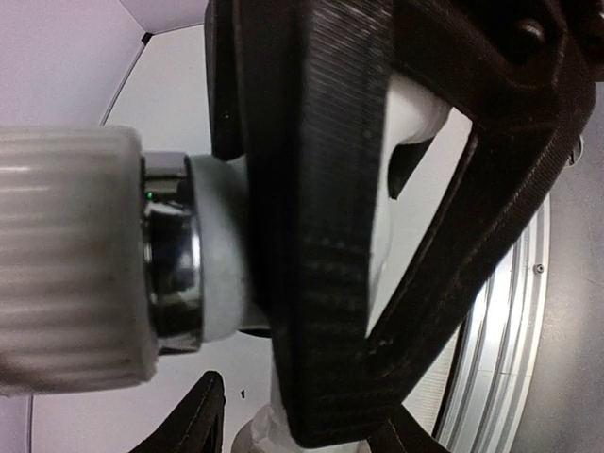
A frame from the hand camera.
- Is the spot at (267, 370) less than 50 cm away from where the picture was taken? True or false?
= True.
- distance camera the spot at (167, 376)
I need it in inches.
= 15.5
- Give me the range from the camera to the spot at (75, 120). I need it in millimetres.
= 571
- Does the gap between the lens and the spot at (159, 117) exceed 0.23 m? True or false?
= True.
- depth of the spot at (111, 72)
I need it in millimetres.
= 626
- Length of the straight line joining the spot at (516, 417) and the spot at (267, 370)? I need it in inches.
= 12.0
